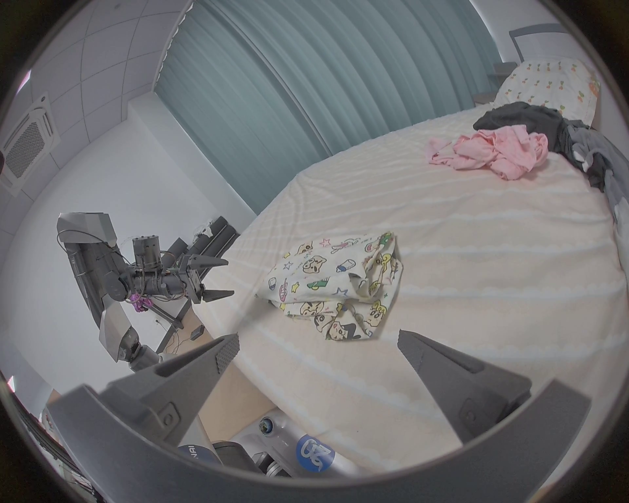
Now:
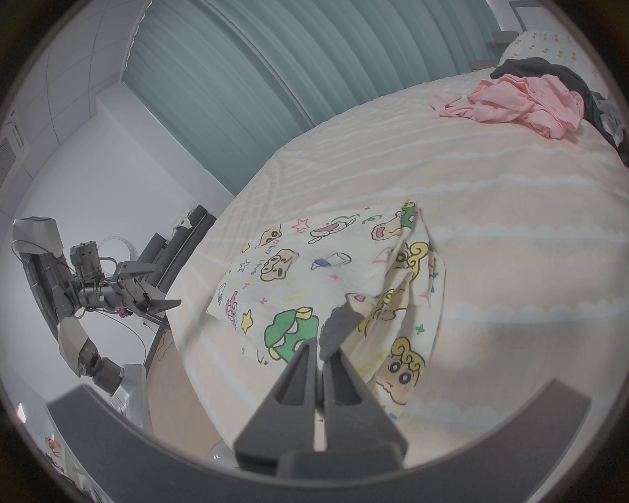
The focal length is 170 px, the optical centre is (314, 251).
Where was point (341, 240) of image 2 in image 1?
[349, 252]
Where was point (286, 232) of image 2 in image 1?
[316, 247]
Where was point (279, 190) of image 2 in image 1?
[304, 214]
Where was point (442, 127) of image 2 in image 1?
[427, 174]
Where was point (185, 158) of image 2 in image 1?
[211, 172]
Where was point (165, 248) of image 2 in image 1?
[185, 253]
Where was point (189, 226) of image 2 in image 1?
[210, 234]
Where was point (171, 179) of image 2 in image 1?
[197, 190]
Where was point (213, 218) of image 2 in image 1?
[234, 230]
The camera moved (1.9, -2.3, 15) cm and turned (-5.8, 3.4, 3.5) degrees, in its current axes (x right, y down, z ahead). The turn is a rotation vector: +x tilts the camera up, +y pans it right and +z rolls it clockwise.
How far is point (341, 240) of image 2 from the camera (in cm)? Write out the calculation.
Same point in image 1: (349, 252)
Lens distortion: small
Without the rotation = (349, 252) rotated by (5.8, -3.4, -3.5) degrees = (338, 233)
Shift in y = 233 - 240 = -7 px, too small to triangulate
Estimated depth ≈ 17.1 cm
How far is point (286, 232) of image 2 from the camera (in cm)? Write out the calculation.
Same point in image 1: (316, 247)
Lens distortion: small
Without the rotation = (316, 247) rotated by (5.8, -3.4, -3.5) degrees = (305, 230)
Shift in x = 305 - 286 = 19 px
Pixels from centre = 305 - 314 = -9 px
Depth = (focal length · move right - pixels from centre · move ahead) / shift = (170 · 1.9 - (-9) · 15) / 19 = (323 - (-135)) / 19 = 458 / 19 = 24.1 cm
